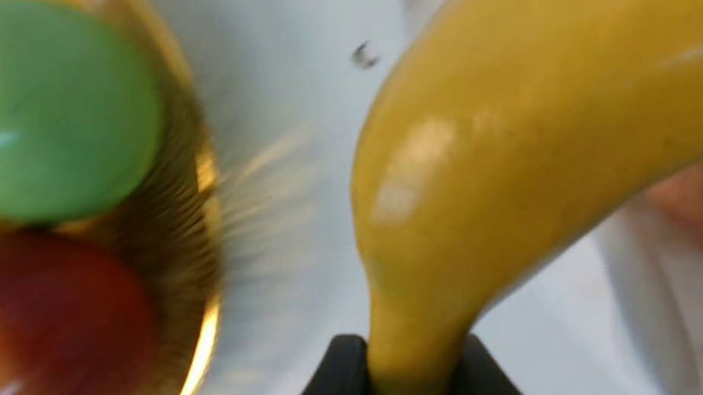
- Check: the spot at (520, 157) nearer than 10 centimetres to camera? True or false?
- True.
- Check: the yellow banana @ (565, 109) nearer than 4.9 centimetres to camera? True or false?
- False.
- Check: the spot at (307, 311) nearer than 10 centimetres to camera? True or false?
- False.
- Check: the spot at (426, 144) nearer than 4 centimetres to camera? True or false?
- False.
